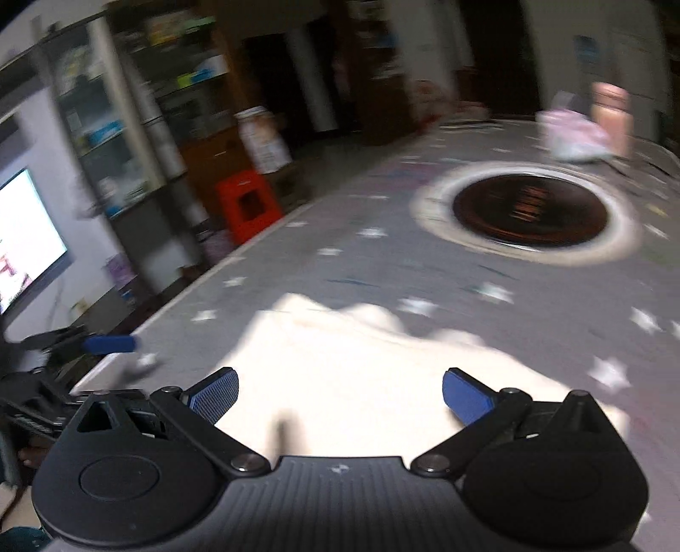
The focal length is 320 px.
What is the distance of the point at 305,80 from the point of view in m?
4.116

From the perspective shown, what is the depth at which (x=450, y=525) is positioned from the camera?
37 millimetres

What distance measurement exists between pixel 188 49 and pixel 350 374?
262.9 cm

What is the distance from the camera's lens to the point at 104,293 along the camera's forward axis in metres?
1.530

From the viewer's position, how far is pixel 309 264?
360 mm

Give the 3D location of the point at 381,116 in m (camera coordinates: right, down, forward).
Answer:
(0.496, -2.131, 3.334)

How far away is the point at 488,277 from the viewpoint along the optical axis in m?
0.260

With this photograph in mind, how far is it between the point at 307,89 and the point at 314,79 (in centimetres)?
21.0

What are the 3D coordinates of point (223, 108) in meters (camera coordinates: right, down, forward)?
(-0.895, -1.427, 2.011)

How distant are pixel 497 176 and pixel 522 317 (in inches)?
12.77

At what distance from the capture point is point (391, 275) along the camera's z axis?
0.301m

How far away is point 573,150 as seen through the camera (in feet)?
1.304

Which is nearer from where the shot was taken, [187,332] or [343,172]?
[187,332]

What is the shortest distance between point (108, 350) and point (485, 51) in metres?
4.992

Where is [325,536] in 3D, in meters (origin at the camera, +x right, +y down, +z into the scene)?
(-0.002, 0.035, 0.036)

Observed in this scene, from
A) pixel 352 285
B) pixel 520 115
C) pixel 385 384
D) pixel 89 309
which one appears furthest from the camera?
pixel 520 115

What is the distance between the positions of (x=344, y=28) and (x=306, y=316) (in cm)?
389.6

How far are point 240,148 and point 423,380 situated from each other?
7.408ft

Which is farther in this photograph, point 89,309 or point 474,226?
point 89,309

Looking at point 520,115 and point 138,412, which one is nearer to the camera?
point 138,412

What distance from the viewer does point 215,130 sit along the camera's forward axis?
77.52 inches

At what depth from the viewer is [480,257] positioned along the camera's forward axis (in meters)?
0.286

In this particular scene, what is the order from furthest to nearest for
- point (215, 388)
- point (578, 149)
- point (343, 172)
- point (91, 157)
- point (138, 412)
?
1. point (343, 172)
2. point (91, 157)
3. point (578, 149)
4. point (215, 388)
5. point (138, 412)
